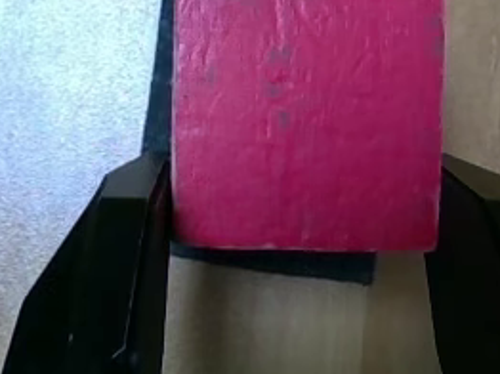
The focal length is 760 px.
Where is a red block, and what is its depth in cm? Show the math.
Pixel: (306, 77)
Opposite edges: (174, 110), (439, 117)
Apparent span = sqrt((439 - 174)^2 + (117 - 110)^2) = 265 px
Real span: about 4.1 cm
Distance = focal length * real span / apparent span = 760 * 4.1 / 265 = 11.8 cm
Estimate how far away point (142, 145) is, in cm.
15.2
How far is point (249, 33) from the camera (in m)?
0.12
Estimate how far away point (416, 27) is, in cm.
11.7
